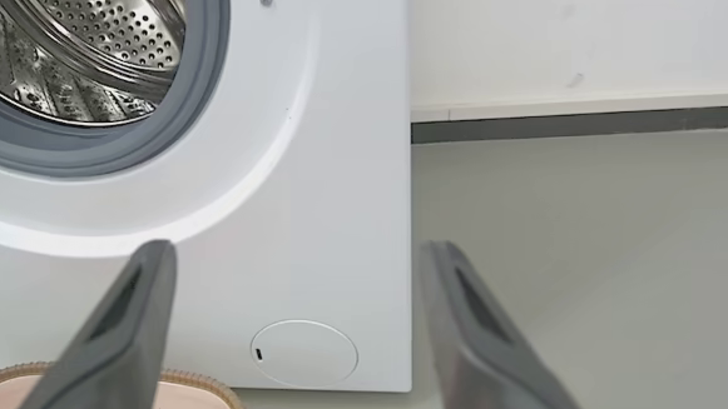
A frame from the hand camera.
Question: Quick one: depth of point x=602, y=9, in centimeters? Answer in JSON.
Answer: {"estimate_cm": 103.6}

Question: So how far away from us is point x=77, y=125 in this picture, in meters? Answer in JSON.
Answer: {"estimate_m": 0.559}

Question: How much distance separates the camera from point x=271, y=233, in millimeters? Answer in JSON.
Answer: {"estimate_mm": 553}

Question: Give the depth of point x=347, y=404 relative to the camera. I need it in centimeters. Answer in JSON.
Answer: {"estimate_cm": 70.8}

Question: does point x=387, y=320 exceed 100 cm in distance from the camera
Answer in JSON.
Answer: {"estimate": false}

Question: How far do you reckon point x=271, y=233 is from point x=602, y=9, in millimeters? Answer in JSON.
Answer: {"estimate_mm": 742}

